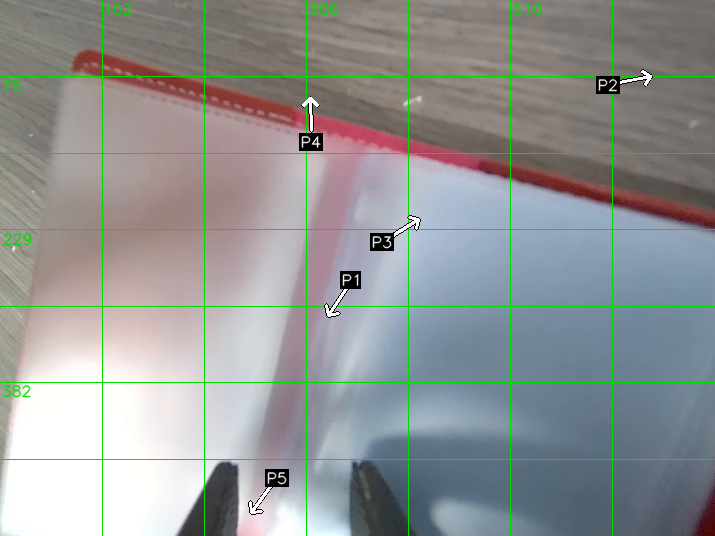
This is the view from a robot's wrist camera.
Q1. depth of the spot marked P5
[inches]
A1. 4.4 inches

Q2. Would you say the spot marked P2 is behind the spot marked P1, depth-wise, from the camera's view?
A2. no

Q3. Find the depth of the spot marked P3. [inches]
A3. 3.6 inches

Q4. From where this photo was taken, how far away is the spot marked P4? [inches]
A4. 4.1 inches

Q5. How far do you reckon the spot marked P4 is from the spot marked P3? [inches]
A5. 1.6 inches

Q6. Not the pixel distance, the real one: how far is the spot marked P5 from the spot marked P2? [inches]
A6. 4.8 inches

